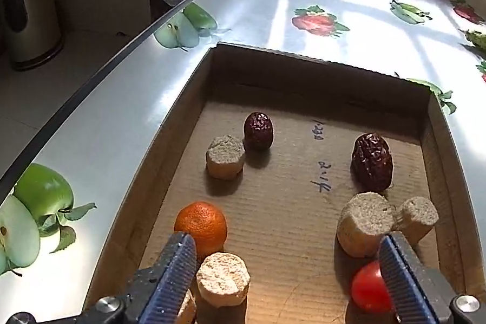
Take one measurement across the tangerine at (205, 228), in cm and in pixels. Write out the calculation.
Physical size ≈ 3.1 cm
Edges: (186, 206), (222, 249)
Apparent size = √((222 − 186)² + (249 − 206)²) = 56 px
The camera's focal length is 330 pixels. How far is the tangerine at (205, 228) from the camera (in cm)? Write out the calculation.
Depth = focal length × physical size ÷ apparent size = 330 × 3.1 ÷ 56 = 18.3 cm
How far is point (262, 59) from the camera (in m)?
0.277
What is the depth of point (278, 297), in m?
0.174
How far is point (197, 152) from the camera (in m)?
0.238
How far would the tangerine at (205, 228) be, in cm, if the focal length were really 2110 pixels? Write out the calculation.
Depth = focal length × physical size ÷ apparent size = 2110 × 3.1 ÷ 56 = 116.8 cm
